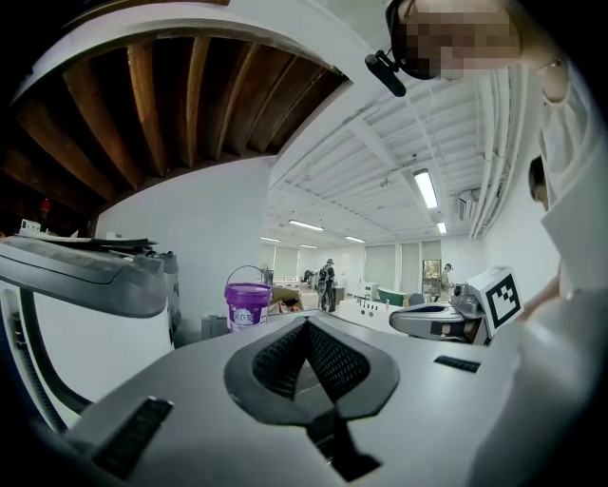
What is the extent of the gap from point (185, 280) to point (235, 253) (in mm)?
562

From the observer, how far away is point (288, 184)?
2548mm

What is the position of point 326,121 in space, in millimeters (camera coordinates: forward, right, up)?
(1049, 206, 1118)

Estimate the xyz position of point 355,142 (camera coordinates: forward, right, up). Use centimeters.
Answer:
(148.7, 64.5, 126.7)

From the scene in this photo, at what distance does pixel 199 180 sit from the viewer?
3.903 ft

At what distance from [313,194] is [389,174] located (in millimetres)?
1594

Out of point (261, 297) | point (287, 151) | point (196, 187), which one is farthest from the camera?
point (287, 151)

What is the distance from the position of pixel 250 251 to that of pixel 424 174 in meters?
2.290

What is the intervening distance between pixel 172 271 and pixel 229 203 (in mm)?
901

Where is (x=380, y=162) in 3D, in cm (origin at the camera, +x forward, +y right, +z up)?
(175.7, 111.4, 119.6)

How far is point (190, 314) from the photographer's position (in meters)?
1.104

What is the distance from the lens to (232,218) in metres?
1.427

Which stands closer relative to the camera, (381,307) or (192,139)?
(192,139)

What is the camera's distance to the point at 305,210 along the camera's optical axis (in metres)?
3.717

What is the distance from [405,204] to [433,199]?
107.0 cm

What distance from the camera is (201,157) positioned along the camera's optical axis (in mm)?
1140

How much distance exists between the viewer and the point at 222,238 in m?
1.362

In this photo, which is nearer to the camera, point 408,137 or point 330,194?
point 408,137

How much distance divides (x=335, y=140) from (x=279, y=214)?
2903 mm

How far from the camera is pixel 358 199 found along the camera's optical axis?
9.687ft

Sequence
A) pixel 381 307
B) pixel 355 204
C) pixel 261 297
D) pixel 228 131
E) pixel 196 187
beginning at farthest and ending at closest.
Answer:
pixel 355 204 → pixel 381 307 → pixel 196 187 → pixel 228 131 → pixel 261 297

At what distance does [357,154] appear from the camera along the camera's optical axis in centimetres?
168.3

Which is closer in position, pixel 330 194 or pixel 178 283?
pixel 178 283
